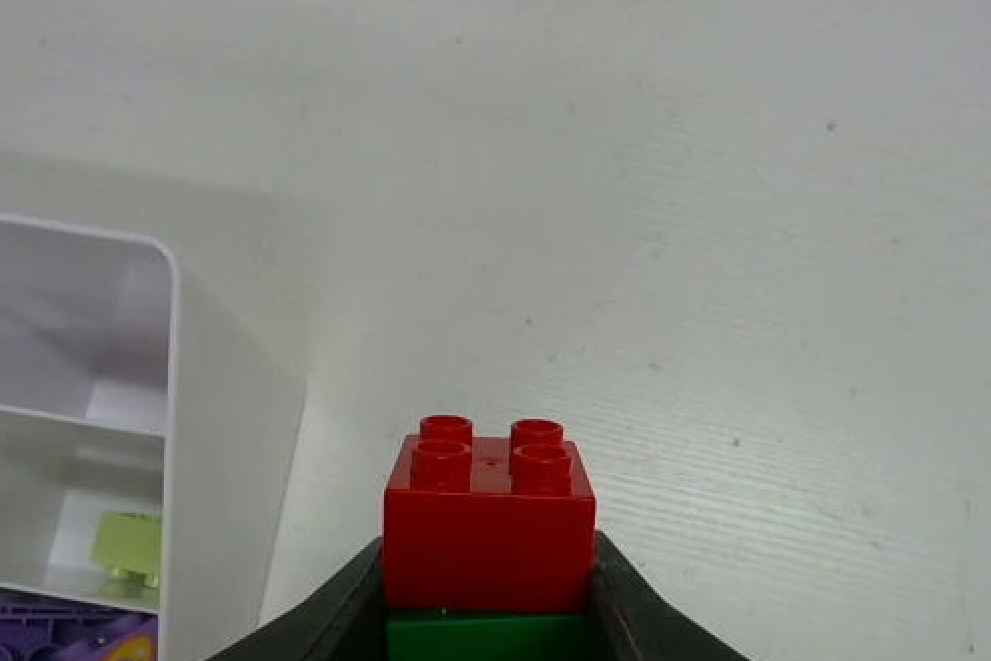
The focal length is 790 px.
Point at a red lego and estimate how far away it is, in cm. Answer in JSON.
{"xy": [488, 514], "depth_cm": 12.0}
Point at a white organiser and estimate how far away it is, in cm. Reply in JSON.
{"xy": [66, 382], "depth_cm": 31.8}
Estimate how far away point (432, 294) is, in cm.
34.3
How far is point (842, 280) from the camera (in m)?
0.343
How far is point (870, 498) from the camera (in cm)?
32.7
